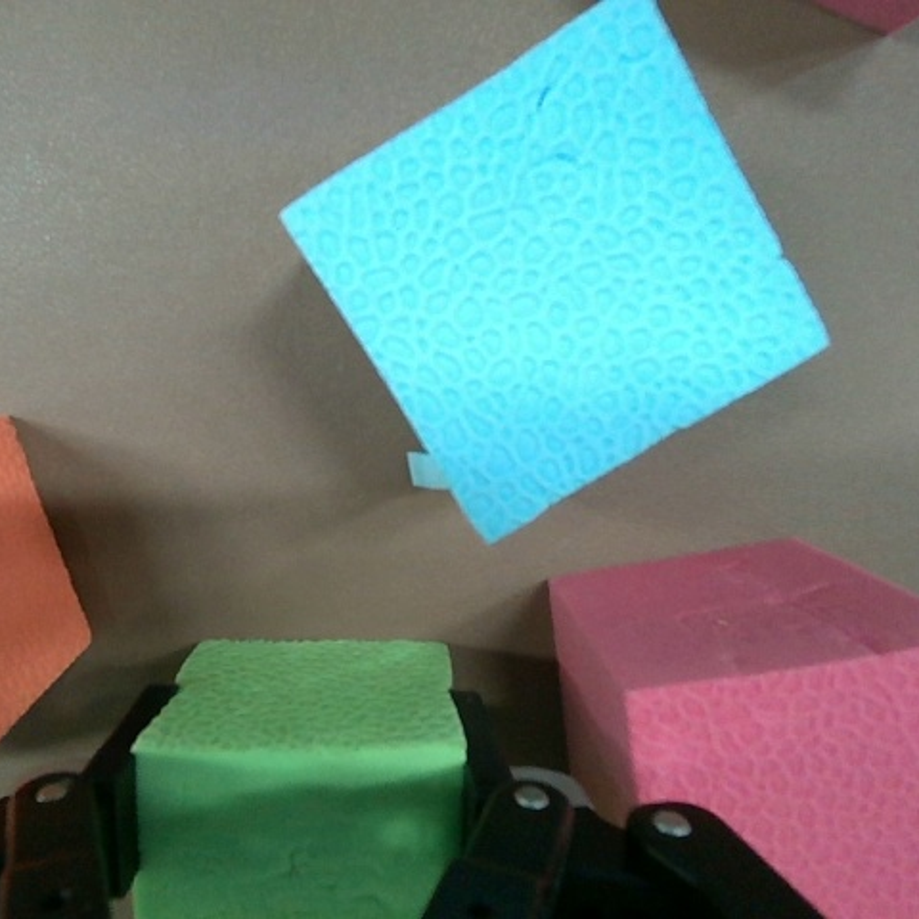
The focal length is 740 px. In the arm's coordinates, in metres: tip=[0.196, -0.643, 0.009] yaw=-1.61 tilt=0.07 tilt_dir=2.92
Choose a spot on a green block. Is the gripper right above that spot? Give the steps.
Green block: at (299, 774)
Spot straight below the gripper: (311, 748)
Error right in the image ≈ 0.001 m
Error up in the image ≈ 0.017 m (as if seen from straight overhead; perspective puts the point's pixel below the landing spot)
Image right, in the arm's axes = (cos(yaw), sin(yaw)) = (cos(-1.61), sin(-1.61)) = (-0.039, -0.999)
Image up, in the arm's axes = (-sin(yaw), cos(yaw)) = (0.999, -0.039)
Move = error right × image right + error up × image up = 0.001 × (-0.039, -0.999) + 0.017 × (0.999, -0.039) = (0.017, -0.002) m
Goal = tip + move = (0.196, -0.643) + (0.017, -0.002) = (0.213, -0.645) m
Distance to move = √(0.017² + (-0.002)²) = 0.017 m
Lined up (within 0.02 m)? 0.017 < 0.02, so yes
